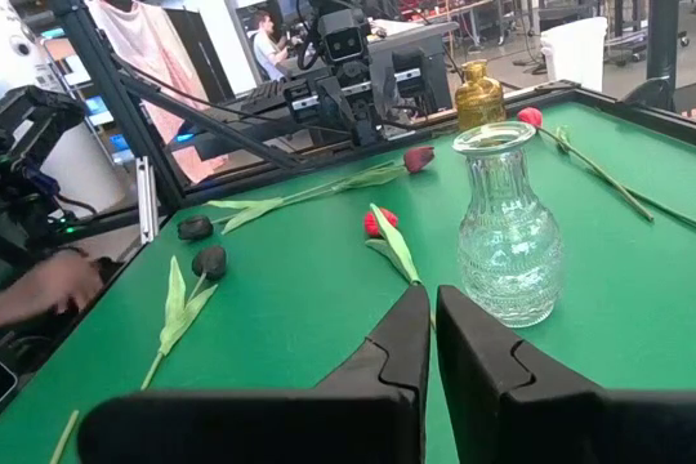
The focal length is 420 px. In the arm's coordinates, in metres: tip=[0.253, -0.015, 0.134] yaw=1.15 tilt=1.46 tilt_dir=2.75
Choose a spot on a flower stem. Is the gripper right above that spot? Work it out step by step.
Flower stem: at (607, 178)
Spot straight below the gripper: below the picture
Offset right in the picture ~ 0.188 m
Offset up in the picture ~ 0.333 m
Picture right, in the arm's axes = (cos(yaw), sin(yaw)) = (cos(1.15), sin(1.15)) = (0.408, 0.913)
Picture up, in the arm's axes = (-sin(yaw), cos(yaw)) = (-0.913, 0.408)
Move = offset right * picture right + offset up * picture up = 0.188 * (0.408, 0.913) + 0.333 * (-0.913, 0.408) = (-0.227, 0.308) m
Goal = tip + move = (0.253, -0.015) + (-0.227, 0.308) = (0.026, 0.293) m
Length of the move = sqrt((-0.227)**2 + 0.308**2) = 0.383 m
Lined up (within 0.02 m)? 0.383 >= 0.02, so no
